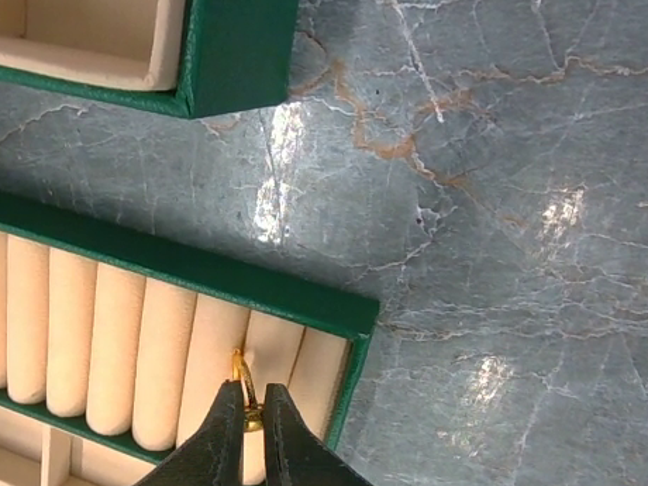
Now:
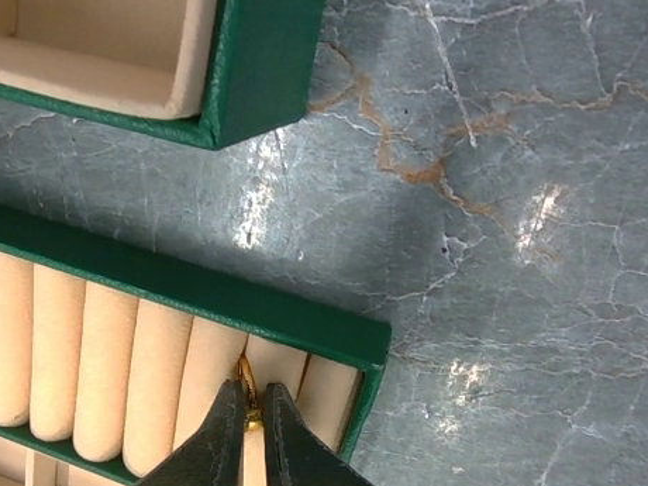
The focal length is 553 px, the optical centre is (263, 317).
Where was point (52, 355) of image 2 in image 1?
[61, 331]
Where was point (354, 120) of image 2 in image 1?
[331, 102]
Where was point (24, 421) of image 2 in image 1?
[41, 399]
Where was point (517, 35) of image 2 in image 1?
[475, 18]
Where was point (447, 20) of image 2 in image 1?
[410, 6]
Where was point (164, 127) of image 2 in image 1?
[146, 100]
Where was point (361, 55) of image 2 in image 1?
[334, 42]
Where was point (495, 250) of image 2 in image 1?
[465, 219]
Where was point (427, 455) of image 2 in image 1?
[413, 421]
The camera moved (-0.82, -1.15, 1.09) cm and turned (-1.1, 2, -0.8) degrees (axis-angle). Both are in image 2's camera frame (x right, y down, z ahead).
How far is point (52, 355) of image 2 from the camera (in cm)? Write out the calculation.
In image 1: (61, 331)
Lens distortion: small
With the camera's turn undone = (61, 331) rotated by (1.1, -2, 0.8) degrees = (39, 318)
Shift in y = 318 − 355 = -37 px
Pixels from centre = 318 − 317 = 1 px
Depth = (focal length × move down − pixels from centre × move ahead) ÷ shift = (553 × (-1.15) − 1 × 1.09) ÷ (-37) = (-635.95 − 1.09) ÷ (-37) = -637.04 ÷ (-37) = 17.2 cm
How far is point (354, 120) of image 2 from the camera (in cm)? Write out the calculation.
In image 1: (331, 102)
Lens distortion: small
With the camera's turn undone = (331, 102) rotated by (1.1, -2, 0.8) degrees = (315, 91)
Shift in x = 315 − 354 = -39 px
Pixels from centre = 315 − 263 = 52 px
Depth = (focal length × move right − pixels from centre × move ahead) ÷ shift = (553 × (-0.82) − 52 × 1.09) ÷ (-39) = (-453.46 − 56.68) ÷ (-39) = -510.14 ÷ (-39) = 13.1 cm
